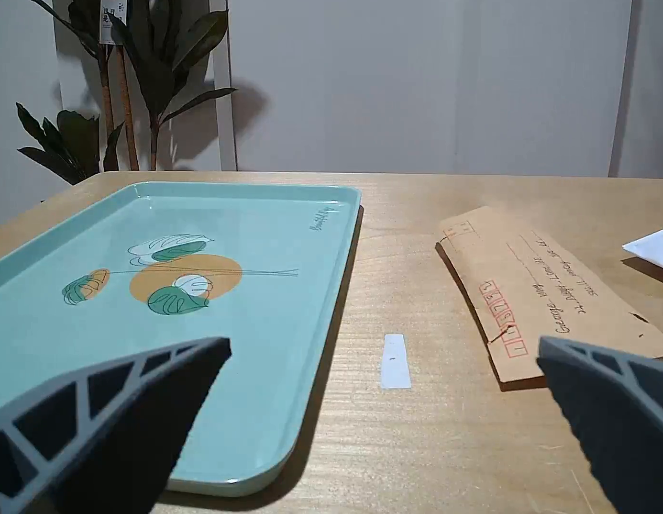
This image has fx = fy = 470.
Prompt: How much distance separates the camera from pixel (324,91)?
Response: around 1555 mm

Prompt: What's the depth of pixel (522,445) in this frame?
Response: around 187 mm

Prompt: Need the farther of pixel (240,369) and pixel (178,184) from the camera.
Response: pixel (178,184)

Prompt: I need to know which is nearer the camera, pixel (450,331) or pixel (255,34).
Response: pixel (450,331)

Prompt: Could you estimate how far pixel (385,118) is from the camera?
Response: around 1580 mm

